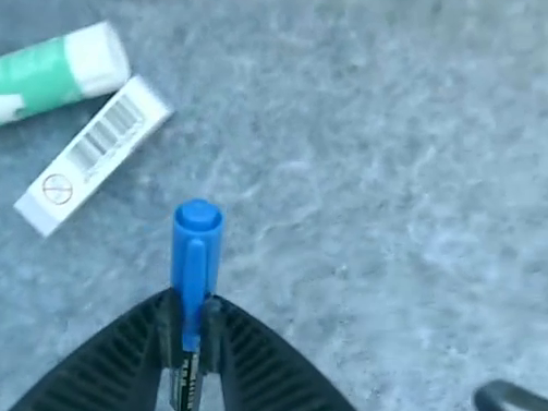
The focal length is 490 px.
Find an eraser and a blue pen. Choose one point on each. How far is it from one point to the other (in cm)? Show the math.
Eraser: at (135, 111), depth ≈ 15.0 cm
Blue pen: at (198, 220), depth ≈ 10.9 cm
Difference in the image plane ≈ 3.9 cm
Depth difference = 15.0 - 10.9 = 4.1 cm
Straight-line distance = sqrt(difference in the image plane^2 + depth difference^2) = sqrt(3.9^2 + 4.1^2) = 5.7 cm
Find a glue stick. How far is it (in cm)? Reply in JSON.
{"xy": [76, 65], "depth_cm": 14.6}
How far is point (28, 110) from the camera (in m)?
0.153
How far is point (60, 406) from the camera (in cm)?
8.7
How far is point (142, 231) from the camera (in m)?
0.177
